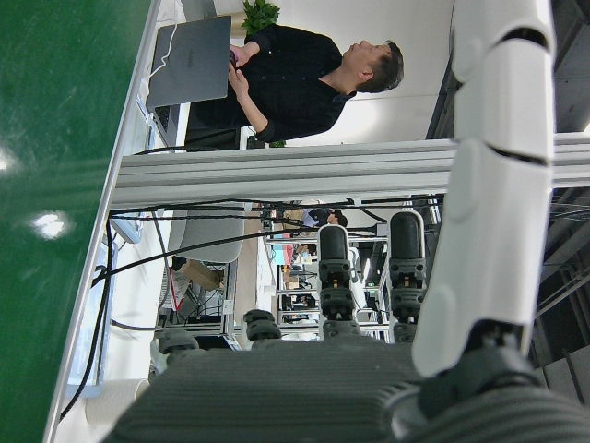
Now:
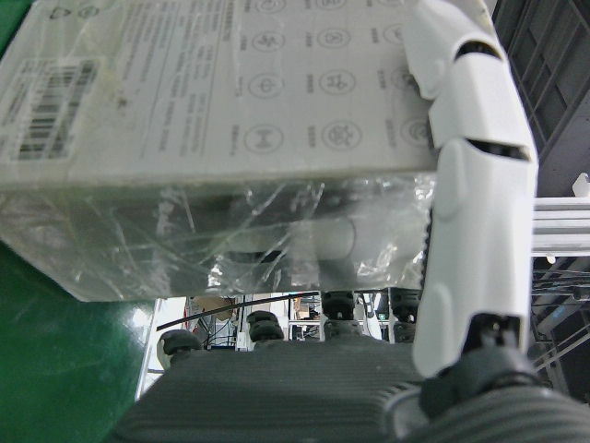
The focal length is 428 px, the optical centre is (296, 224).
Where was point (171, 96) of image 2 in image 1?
out of view
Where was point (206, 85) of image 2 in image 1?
out of view
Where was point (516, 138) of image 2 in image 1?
moved
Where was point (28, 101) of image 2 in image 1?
out of view
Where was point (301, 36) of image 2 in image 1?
out of view
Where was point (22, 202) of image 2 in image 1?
out of view
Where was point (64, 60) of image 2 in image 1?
out of view
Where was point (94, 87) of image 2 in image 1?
out of view
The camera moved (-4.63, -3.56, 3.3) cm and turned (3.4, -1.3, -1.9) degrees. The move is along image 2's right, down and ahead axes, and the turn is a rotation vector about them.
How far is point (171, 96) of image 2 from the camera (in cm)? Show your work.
Same point in image 1: out of view, so can't triangulate
Depth by eye ≈ 11.1 cm
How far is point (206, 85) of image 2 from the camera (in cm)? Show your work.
Same point in image 1: out of view, so can't triangulate
Depth by eye ≈ 11.3 cm
